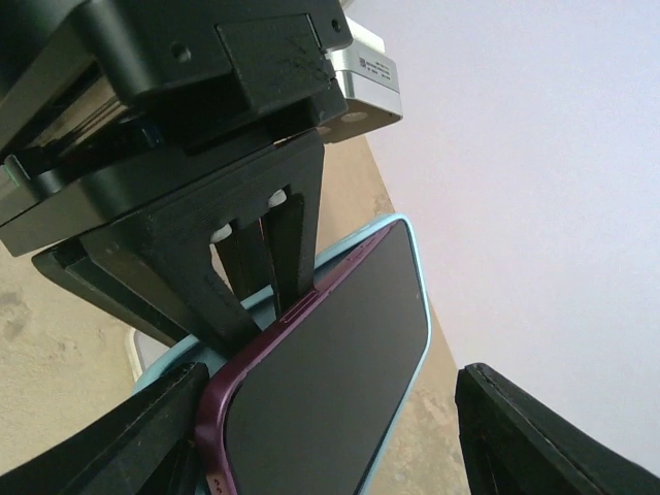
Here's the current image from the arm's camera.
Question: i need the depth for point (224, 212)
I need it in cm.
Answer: 9.0 cm.

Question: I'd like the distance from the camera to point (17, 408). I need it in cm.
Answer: Its depth is about 23.3 cm.

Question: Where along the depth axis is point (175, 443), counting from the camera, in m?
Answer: It's 0.076 m away.

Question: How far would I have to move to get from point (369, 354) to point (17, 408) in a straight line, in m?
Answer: Somewhere around 0.222 m.

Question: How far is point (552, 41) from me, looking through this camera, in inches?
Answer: That's 18.2 in.

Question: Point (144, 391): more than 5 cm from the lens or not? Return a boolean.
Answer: True

